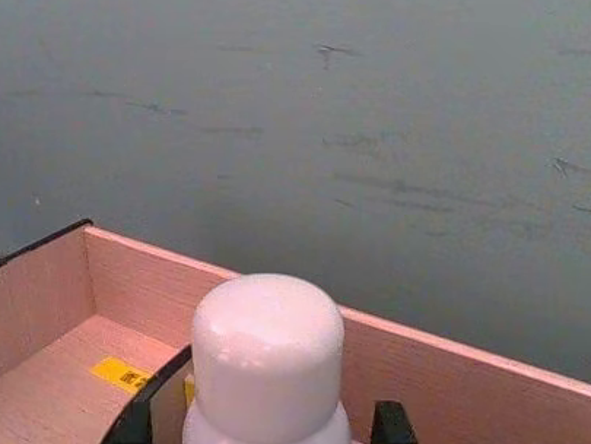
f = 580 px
Report the depth value at the point at x=59, y=212. (in inches)
17.8
How far away does the point at x=222, y=241 sit from the point where this was shot? (in inches)
14.2
If I'm looking through this camera, how far away is the point at x=203, y=253? (in inches)
14.7
The point at x=396, y=148: more than 7 inches from the lens or not? Answer yes or no.
Yes
What is the distance between the camera and the point at x=526, y=190? (in inches)
9.8
What is the depth value of the point at x=337, y=324? (in inches)
5.2
